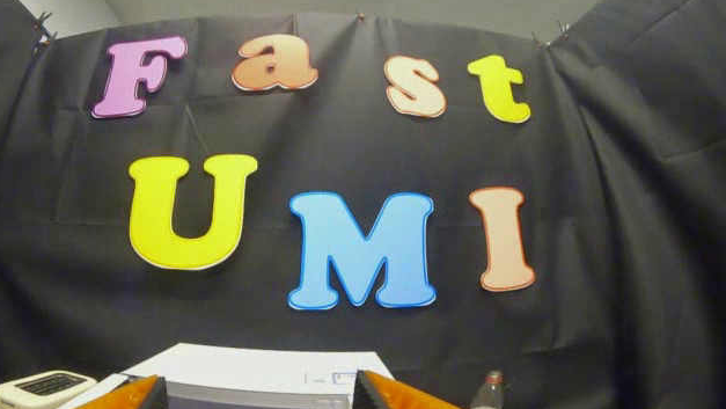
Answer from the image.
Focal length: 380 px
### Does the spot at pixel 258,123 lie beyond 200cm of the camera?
No.

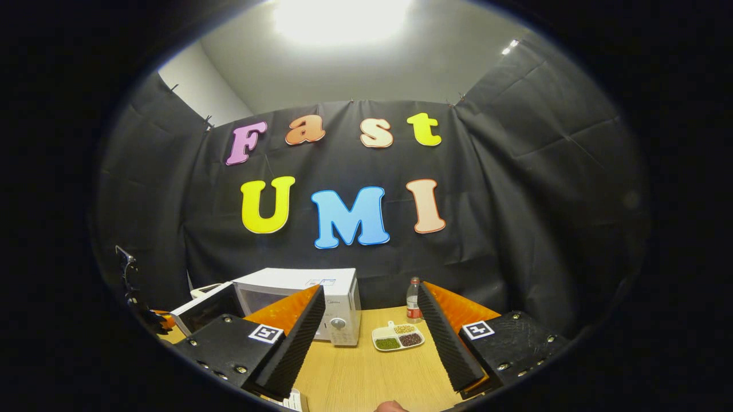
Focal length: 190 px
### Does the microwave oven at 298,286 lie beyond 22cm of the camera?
Yes.

